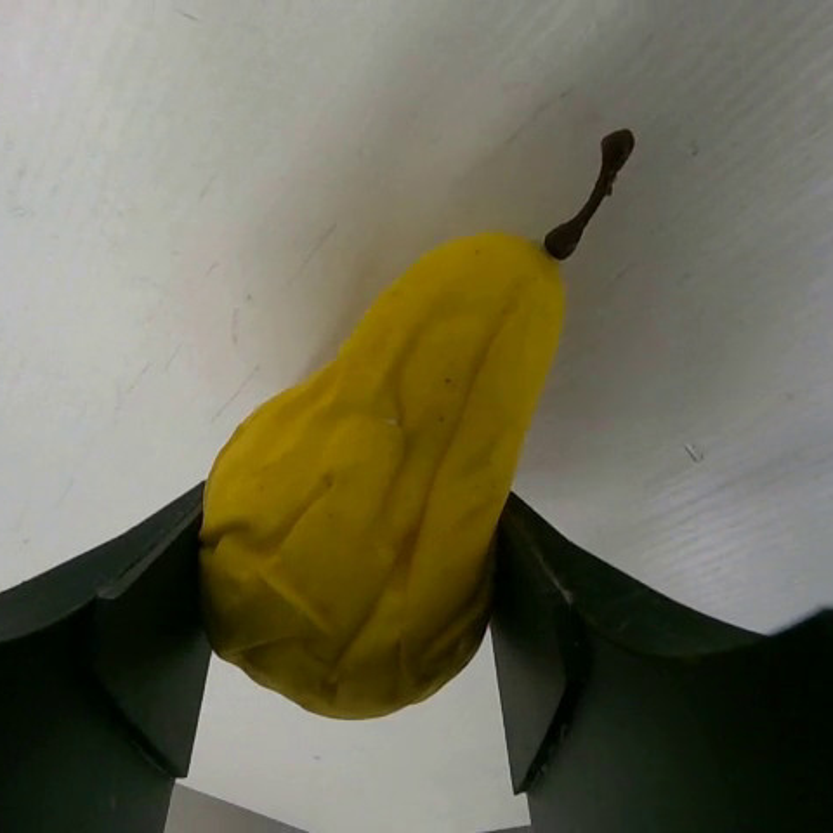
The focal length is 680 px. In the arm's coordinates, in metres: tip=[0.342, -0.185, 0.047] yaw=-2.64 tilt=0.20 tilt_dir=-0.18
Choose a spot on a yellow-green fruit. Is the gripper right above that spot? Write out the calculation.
Yellow-green fruit: at (354, 495)
Going straight down, the gripper lands at: (354, 499)
Error right in the image ≈ 0.006 m
Error up in the image ≈ 0.031 m
Image right, in the arm's axes = (cos(yaw), sin(yaw)) = (cos(-2.64), sin(-2.64)) = (-0.877, -0.481)
Image up, in the arm's axes = (-sin(yaw), cos(yaw)) = (0.481, -0.877)
Move = error right · image right + error up · image up = 0.006 · (-0.877, -0.481) + 0.031 · (0.481, -0.877) = (0.010, -0.030) m
New position = tip + move = (0.342, -0.185) + (0.010, -0.030) = (0.352, -0.215) m
Length of the move = √(0.010² + (-0.030)²) = 0.032 m
Lined up (within 0.02 m)? 0.032 ≥ 0.02, so no
